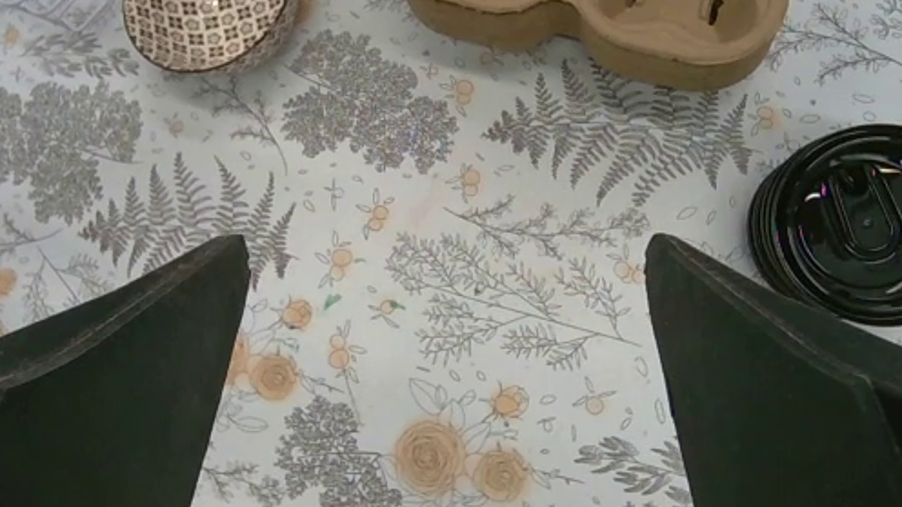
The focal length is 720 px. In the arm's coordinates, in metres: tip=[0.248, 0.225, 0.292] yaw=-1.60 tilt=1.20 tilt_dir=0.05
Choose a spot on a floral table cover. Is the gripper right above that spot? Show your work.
Floral table cover: at (442, 417)
Going straight down, the gripper lands at: (552, 343)
Offset right in the image ≈ -0.064 m
Offset up in the image ≈ -0.040 m
Image right, in the arm's axes = (cos(yaw), sin(yaw)) = (cos(-1.60), sin(-1.60)) = (-0.029, -1.000)
Image up, in the arm's axes = (-sin(yaw), cos(yaw)) = (1.000, -0.029)
Move = offset right × image right + offset up × image up = -0.064 × (-0.029, -1.000) + (-0.040) × (1.000, -0.029) = (-0.038, 0.065) m
New position = tip + move = (0.248, 0.225) + (-0.038, 0.065) = (0.210, 0.290) m
Length of the move = √((-0.038)² + 0.065²) = 0.075 m
Lined up (within 0.02 m)? 0.075 ≥ 0.02, so no
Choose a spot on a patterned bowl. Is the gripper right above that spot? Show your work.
Patterned bowl: at (208, 4)
Going straight down, the gripper lands at: (552, 343)
Offset right in the image ≈ -0.228 m
Offset up in the image ≈ 0.233 m
Image right, in the arm's axes = (cos(yaw), sin(yaw)) = (cos(-1.60), sin(-1.60)) = (-0.029, -1.000)
Image up, in the arm's axes = (-sin(yaw), cos(yaw)) = (1.000, -0.029)
Move = offset right × image right + offset up × image up = -0.228 × (-0.029, -1.000) + 0.233 × (1.000, -0.029) = (0.240, 0.221) m
New position = tip + move = (0.248, 0.225) + (0.240, 0.221) = (0.488, 0.446) m
Length of the move = √(0.240² + 0.221²) = 0.326 m
Lined up (within 0.02 m)? 0.326 ≥ 0.02, so no
